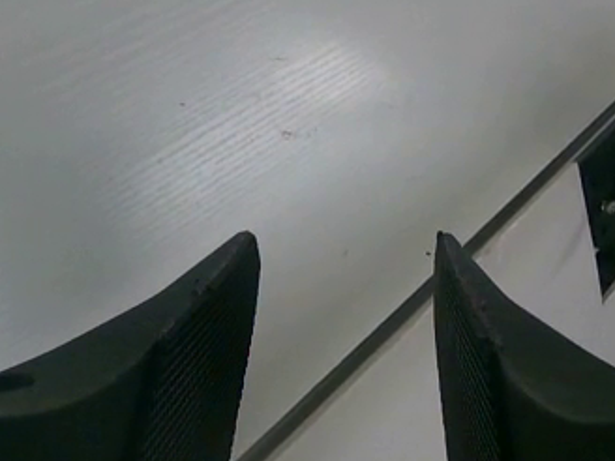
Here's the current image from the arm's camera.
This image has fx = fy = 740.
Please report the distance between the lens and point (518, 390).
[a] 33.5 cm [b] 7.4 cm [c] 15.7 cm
b
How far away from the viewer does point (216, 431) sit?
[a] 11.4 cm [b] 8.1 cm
a
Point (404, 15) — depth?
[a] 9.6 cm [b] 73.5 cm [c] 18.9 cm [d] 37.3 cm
d
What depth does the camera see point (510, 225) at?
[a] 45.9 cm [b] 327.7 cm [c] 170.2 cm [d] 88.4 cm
a
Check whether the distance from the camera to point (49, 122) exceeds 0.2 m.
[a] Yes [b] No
a
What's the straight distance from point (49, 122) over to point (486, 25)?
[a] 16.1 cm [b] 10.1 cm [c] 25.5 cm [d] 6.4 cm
c
